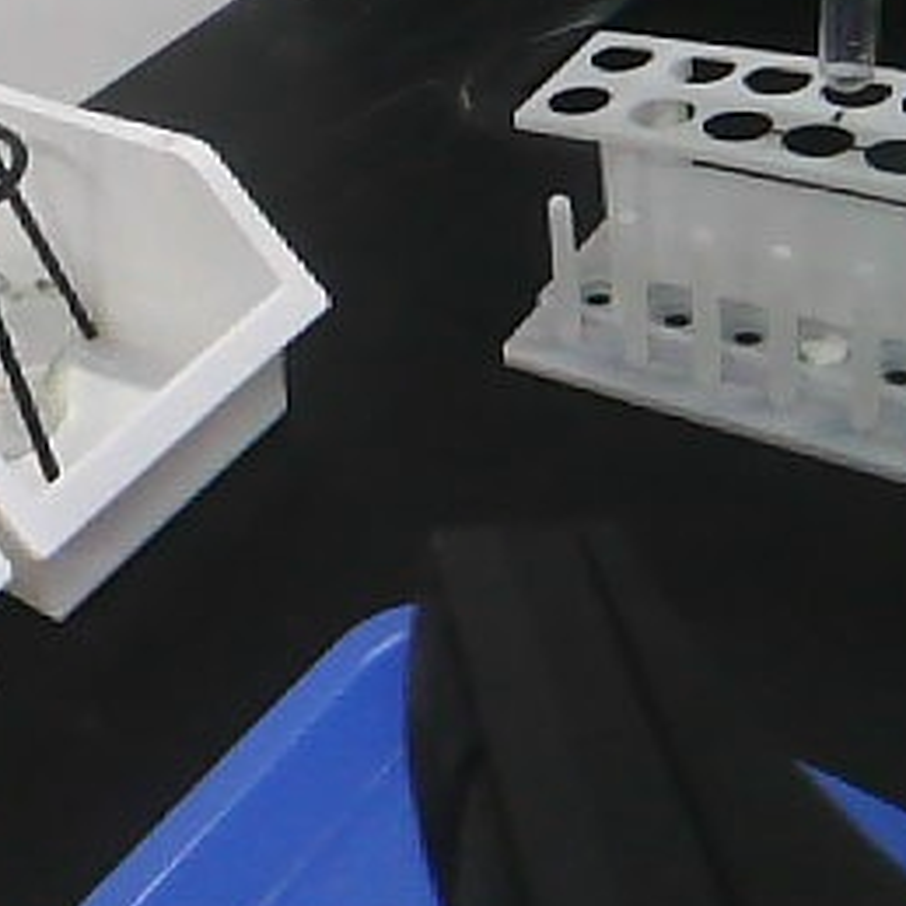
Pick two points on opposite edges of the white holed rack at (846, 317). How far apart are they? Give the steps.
True size ≈ 13.7 cm
Edge pixels: (822, 457), (890, 71)
Size in the image = √((890 − 822)² + (457 − 71)²) = 392 px
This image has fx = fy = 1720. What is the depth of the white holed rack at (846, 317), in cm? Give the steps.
Distance from the camera = focal length × true size ÷ size in the image = 1720 × 13.7 ÷ 392 = 60.1 cm
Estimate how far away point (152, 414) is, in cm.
59.0
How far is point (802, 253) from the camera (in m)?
0.590
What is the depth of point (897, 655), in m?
0.527
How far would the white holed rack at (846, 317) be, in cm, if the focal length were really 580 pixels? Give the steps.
Distance from the camera = focal length × true size ÷ size in the image = 580 × 13.7 ÷ 392 = 20.3 cm
